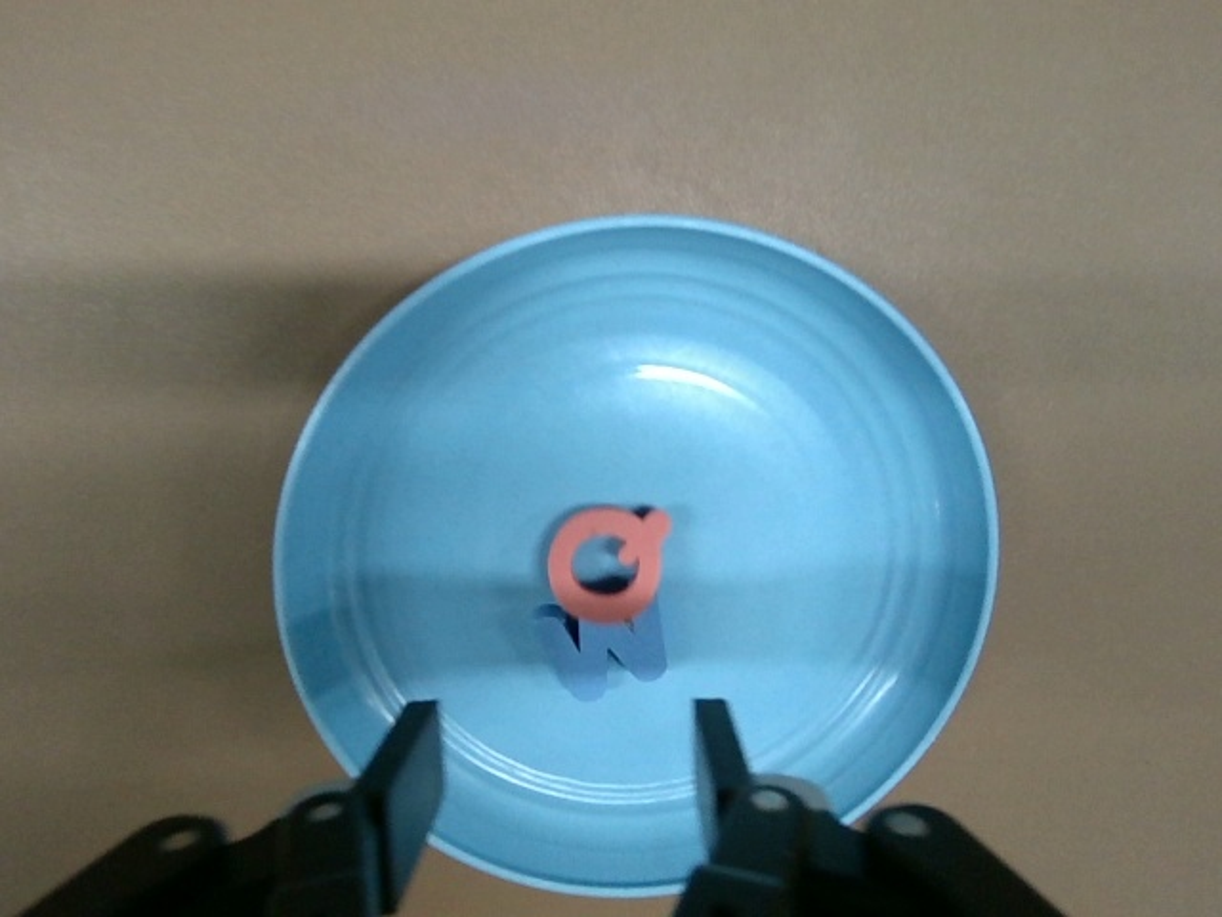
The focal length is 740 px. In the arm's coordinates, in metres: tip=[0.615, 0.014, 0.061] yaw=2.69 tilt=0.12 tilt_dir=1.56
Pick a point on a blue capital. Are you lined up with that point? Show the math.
Blue capital: at (608, 656)
Where the gripper would land: (566, 624)
Gap right in the picture ≈ 0.011 m
Gap up in the picture ≈ -0.011 m
Picture right, in the arm's axes = (cos(yaw), sin(yaw)) = (cos(2.69), sin(2.69)) = (-0.900, 0.436)
Picture up, in the arm's axes = (-sin(yaw), cos(yaw)) = (-0.436, -0.900)
Move = gap right × picture right + gap up × picture up = 0.011 × (-0.900, 0.436) + (-0.011) × (-0.436, -0.900) = (-0.005, 0.015) m
New position = tip + move = (0.615, 0.014) + (-0.005, 0.015) = (0.610, 0.029) m
Distance to move = √((-0.005)² + 0.015²) = 0.016 m
Lined up (within 0.02 m)? 0.016 < 0.02, so yes
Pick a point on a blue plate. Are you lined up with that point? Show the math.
Blue plate: at (382, 478)
Where the gripper would land: (566, 624)
Gap right in the picture ≈ -0.050 m
Gap up in the picture ≈ 0.046 m
Picture right, in the arm's axes = (cos(yaw), sin(yaw)) = (cos(2.69), sin(2.69)) = (-0.900, 0.436)
Picture up, in the arm's axes = (-sin(yaw), cos(yaw)) = (-0.436, -0.900)
Move = gap right × picture right + gap up × picture up = -0.050 × (-0.900, 0.436) + 0.046 × (-0.436, -0.900) = (0.025, -0.063) m
New position = tip + move = (0.615, 0.014) + (0.025, -0.063) = (0.640, -0.049) m
Distance to move = √(0.025² + (-0.063)²) = 0.068 m
Lined up (within 0.02 m)? 0.068 ≥ 0.02, so no
